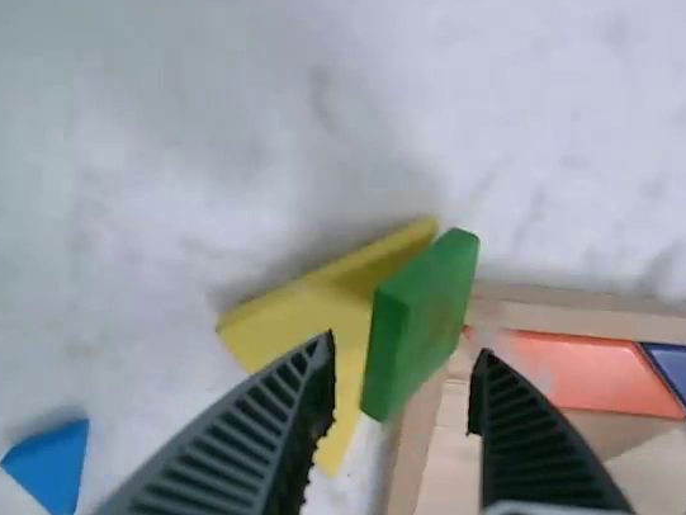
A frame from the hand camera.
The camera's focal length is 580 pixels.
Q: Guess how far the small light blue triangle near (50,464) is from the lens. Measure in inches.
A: Looks like 7.7 inches.
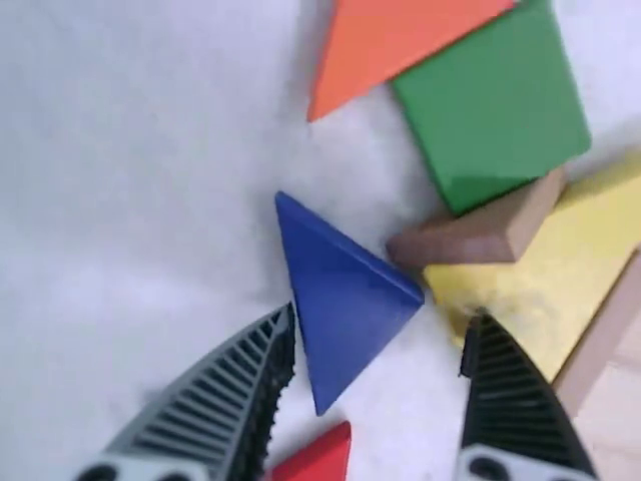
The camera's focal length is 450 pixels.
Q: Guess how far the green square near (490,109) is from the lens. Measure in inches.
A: Looks like 3.7 inches.
